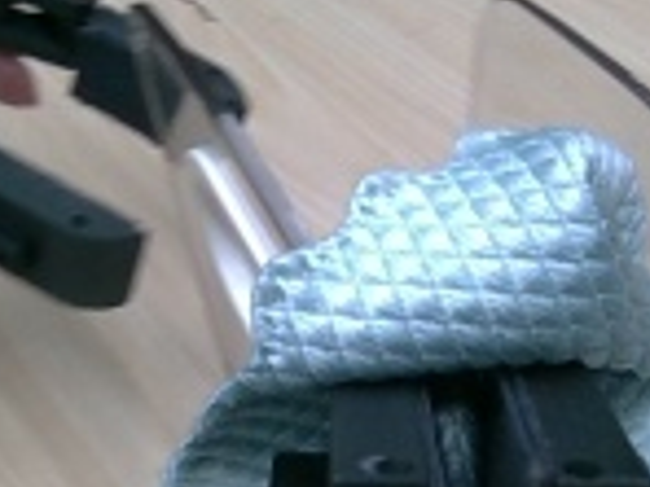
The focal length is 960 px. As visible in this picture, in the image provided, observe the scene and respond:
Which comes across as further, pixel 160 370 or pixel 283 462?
pixel 160 370

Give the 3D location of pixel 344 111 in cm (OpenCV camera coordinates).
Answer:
(0.8, -5.2, 39.3)

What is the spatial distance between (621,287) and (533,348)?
11mm

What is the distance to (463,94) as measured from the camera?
1.303 ft

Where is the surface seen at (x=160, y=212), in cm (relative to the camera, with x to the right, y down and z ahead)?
(-6.0, -1.1, 35.6)

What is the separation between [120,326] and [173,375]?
0.028 meters

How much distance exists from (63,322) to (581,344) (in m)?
0.257

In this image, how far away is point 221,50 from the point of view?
16.87 inches

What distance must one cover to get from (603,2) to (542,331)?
381mm

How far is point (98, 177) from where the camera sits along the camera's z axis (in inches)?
14.68

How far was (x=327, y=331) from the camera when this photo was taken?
0.092 metres

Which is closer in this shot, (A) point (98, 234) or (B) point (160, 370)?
(A) point (98, 234)

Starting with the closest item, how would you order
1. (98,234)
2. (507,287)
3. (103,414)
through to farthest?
(507,287) < (98,234) < (103,414)

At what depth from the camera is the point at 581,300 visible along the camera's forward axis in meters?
0.090

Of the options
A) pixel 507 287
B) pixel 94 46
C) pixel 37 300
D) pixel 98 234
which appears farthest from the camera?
pixel 37 300

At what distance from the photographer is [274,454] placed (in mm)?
98

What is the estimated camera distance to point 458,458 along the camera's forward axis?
93 millimetres

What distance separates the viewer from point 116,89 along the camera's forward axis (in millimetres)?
219

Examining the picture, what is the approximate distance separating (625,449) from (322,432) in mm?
36

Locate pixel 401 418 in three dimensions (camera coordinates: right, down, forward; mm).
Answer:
(7, 16, 85)

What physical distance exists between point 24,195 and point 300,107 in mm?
232

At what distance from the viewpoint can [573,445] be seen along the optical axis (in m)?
0.077
